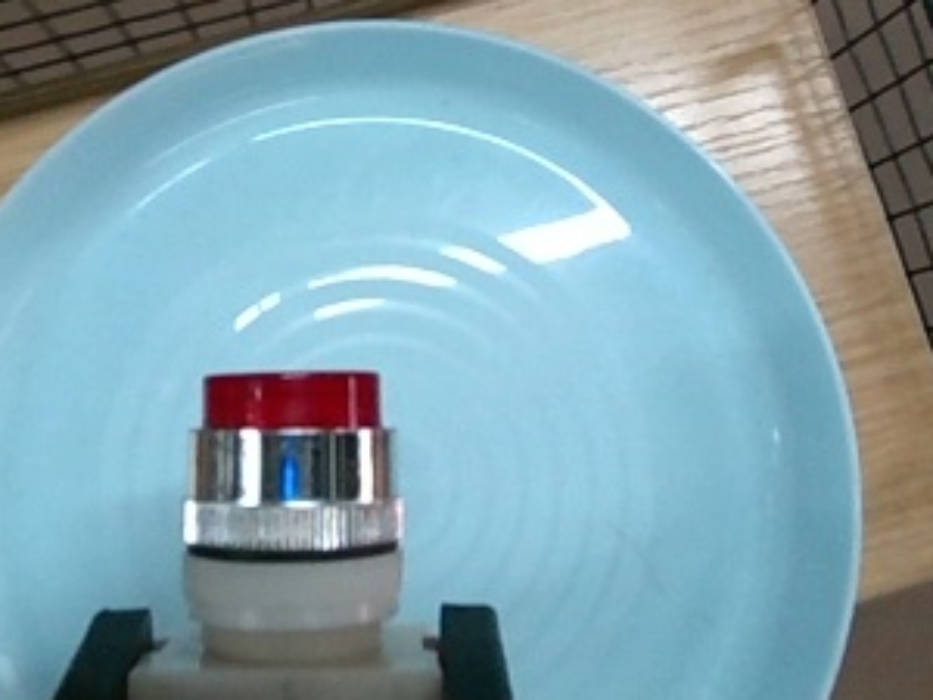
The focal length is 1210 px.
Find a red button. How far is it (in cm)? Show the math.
Pixel: (315, 396)
Edge pixels: (206, 399), (377, 399)
Span in pixels = 377 - 206 = 171 px
Physical span ~ 2.3 cm
Depth = focal length * physical span / span in pixels = 1210 * 2.3 / 171 = 16.3 cm
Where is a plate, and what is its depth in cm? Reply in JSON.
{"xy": [446, 210], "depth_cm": 24.0}
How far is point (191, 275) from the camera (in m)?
0.237
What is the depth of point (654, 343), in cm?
23.7
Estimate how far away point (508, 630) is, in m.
0.226
